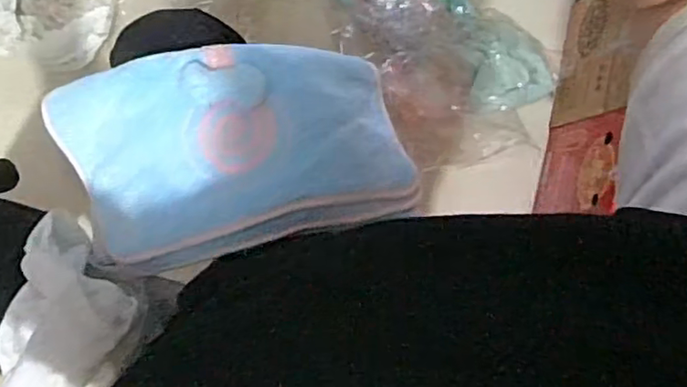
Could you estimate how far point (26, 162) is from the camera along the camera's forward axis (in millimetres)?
915

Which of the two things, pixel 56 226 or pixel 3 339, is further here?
pixel 56 226

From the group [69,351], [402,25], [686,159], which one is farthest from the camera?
[402,25]

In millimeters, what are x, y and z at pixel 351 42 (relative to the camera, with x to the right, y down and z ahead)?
(11, -218, 862)

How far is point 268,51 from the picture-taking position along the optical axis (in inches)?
20.70

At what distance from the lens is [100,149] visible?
52.3 cm

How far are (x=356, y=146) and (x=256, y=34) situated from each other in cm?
48.7

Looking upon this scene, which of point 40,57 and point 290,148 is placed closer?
point 290,148

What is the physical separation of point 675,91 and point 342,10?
709mm

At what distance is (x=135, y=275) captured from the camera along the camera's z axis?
0.55m

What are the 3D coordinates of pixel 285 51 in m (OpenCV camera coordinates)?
(-0.052, -0.127, 0.536)

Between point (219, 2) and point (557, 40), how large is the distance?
1.740ft

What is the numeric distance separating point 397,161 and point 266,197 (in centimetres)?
13.8

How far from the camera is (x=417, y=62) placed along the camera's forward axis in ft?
2.75

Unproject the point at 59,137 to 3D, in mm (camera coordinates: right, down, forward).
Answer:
(-250, -50, 527)

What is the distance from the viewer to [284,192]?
0.51 meters

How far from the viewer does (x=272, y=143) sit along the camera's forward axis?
51.5 centimetres

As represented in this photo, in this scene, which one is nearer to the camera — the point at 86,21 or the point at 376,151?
the point at 376,151

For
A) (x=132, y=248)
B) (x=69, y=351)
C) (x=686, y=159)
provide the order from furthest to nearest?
(x=132, y=248) → (x=69, y=351) → (x=686, y=159)

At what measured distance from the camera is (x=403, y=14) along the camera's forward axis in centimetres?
84.1

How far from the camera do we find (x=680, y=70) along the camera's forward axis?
0.930ft

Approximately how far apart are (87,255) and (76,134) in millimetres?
117

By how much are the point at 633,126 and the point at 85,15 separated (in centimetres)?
82.5
